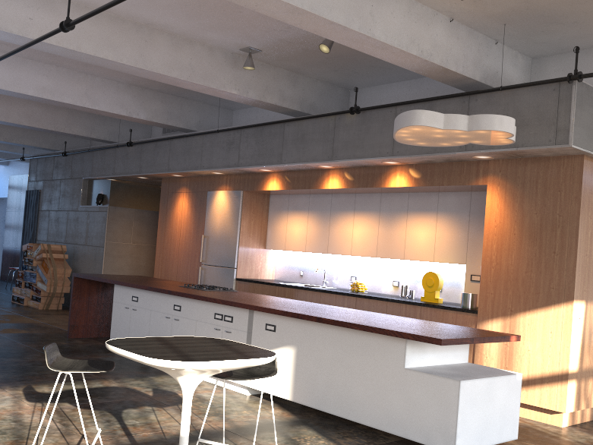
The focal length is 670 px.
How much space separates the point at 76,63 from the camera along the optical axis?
9.72 m

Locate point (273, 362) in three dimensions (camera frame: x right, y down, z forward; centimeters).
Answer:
(-15, 94, 448)

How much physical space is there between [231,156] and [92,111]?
7.66 feet

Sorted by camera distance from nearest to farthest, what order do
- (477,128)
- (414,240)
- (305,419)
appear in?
(477,128), (305,419), (414,240)

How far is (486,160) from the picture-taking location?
7462mm

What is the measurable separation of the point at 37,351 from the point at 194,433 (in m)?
4.08

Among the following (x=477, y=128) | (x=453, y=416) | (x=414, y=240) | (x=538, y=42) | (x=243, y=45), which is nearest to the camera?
(x=453, y=416)

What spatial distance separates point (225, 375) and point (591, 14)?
480 centimetres

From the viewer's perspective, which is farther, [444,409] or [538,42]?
[538,42]

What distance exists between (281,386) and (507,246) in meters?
2.83

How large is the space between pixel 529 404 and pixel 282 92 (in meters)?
4.99

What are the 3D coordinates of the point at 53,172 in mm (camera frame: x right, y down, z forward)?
(-5494, -1138, 15334)

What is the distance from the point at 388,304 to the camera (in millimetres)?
8313

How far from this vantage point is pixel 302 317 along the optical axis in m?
6.18

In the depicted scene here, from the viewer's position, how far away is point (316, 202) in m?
10.3

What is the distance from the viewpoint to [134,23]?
301 inches

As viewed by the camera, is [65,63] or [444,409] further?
[65,63]

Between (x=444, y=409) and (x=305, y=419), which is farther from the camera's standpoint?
(x=305, y=419)

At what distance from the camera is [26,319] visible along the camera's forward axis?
38.4ft

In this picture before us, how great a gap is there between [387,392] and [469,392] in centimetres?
72

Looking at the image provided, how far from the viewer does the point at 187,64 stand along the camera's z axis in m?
8.11

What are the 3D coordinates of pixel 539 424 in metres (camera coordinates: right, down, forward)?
(2.44, 2.02, 6.66)

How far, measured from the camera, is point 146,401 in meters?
6.38
